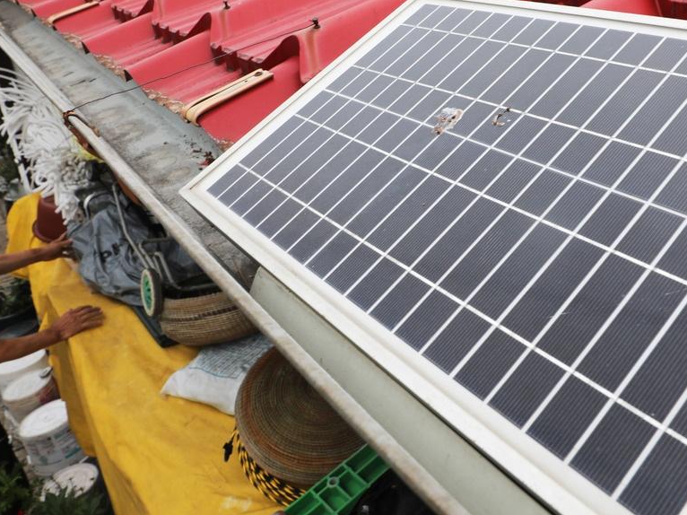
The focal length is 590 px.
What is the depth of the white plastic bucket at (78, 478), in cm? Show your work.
Opposite edges: (50, 488), (100, 472)
Actual size ~ 36.3 cm
Apparent size = sqrt((100 - 50)**2 + (488 - 472)**2) = 52 px
Depth = focal length * actual size / apparent size = 590 * 36.3 / 52 = 411.9 cm
